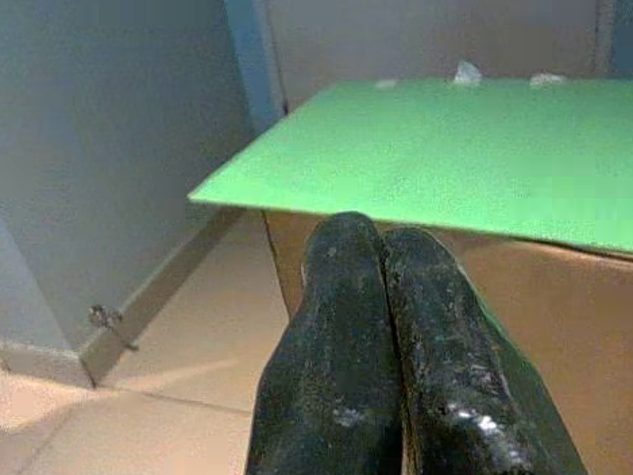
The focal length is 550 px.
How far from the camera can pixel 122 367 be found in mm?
1177

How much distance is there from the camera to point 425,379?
0.060m

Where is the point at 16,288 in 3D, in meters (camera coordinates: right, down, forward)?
(-0.553, 0.094, 1.024)

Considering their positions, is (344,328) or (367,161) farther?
(367,161)

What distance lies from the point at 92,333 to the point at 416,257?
46.42 inches

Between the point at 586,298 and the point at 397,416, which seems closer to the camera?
the point at 397,416

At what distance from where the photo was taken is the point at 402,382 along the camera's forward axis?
0.209 ft

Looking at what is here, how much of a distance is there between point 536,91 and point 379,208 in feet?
1.319

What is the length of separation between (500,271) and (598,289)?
90 millimetres

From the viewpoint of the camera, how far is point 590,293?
0.496 m

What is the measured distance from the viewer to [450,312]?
0.218 ft

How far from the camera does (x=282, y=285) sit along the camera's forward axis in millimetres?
752

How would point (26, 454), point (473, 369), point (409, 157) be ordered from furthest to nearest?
point (26, 454)
point (409, 157)
point (473, 369)

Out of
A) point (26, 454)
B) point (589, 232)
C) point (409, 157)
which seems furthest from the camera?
point (26, 454)

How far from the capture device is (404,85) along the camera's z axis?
91.2 centimetres

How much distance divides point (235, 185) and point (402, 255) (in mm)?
636

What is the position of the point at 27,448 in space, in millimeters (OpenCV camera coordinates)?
(-537, 393, 1042)

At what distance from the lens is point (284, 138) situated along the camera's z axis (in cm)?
81.1

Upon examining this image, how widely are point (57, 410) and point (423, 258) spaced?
1209mm

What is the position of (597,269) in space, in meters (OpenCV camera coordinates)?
(0.253, 0.029, 0.479)

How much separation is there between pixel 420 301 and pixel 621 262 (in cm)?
47.3

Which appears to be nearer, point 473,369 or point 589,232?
point 473,369

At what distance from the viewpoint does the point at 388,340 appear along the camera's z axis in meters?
0.067
